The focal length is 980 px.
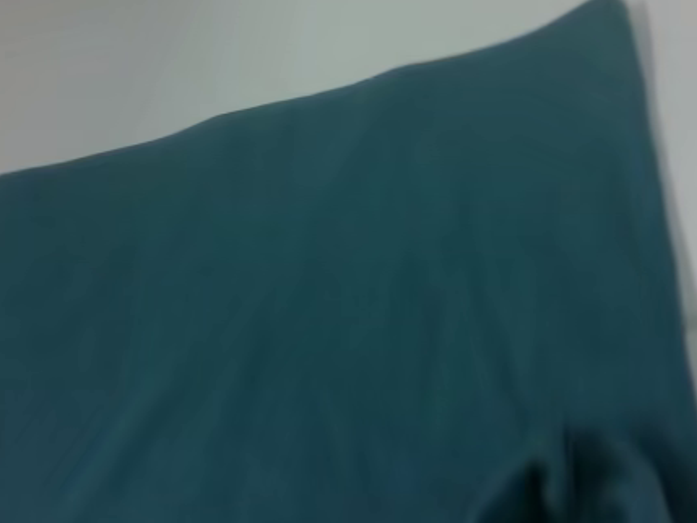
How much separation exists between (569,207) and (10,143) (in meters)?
0.365

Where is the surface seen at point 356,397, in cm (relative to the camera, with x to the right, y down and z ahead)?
(0.3, 5.0, 35.9)

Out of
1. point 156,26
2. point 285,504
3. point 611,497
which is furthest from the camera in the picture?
point 156,26

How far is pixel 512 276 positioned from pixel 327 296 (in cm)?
7.7

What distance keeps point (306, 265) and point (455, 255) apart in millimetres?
68

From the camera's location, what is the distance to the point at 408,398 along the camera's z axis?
348mm

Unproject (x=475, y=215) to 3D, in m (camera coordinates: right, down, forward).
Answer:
(0.051, -0.019, 0.394)

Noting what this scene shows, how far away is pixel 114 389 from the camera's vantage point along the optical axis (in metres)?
0.417

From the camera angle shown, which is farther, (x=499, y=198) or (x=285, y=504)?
(x=499, y=198)

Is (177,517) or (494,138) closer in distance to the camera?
(177,517)

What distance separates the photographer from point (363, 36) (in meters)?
0.513

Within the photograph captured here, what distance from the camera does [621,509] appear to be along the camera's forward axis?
0.937ft

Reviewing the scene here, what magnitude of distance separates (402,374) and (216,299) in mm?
106

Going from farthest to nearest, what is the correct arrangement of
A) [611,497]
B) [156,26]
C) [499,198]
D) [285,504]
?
[156,26] > [499,198] > [285,504] > [611,497]

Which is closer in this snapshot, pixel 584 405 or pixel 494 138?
pixel 584 405

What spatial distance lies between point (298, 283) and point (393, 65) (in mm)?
136

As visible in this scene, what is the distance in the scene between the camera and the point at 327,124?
0.475 m

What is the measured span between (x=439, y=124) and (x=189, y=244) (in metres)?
0.128

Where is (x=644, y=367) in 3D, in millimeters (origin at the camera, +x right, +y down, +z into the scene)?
(94, 34, 318)

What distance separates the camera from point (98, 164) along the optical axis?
537 millimetres

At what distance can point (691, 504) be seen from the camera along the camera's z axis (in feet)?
0.926

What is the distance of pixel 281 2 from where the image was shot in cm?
57.2

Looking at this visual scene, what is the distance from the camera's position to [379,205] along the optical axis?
422 mm
